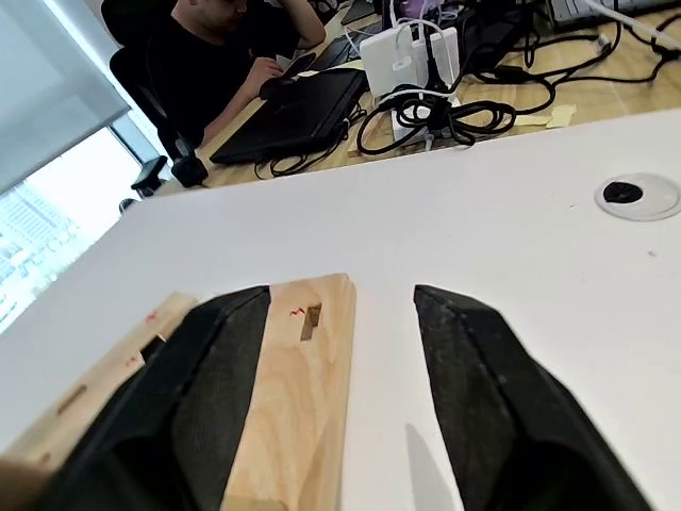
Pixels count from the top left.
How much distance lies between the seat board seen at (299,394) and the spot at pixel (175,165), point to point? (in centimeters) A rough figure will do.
59

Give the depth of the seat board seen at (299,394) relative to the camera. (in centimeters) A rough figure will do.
21

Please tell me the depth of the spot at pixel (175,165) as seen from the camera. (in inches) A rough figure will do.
25

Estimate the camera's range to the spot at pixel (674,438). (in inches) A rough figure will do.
6

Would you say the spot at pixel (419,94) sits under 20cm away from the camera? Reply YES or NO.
NO.

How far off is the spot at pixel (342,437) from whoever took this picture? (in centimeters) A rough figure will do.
19

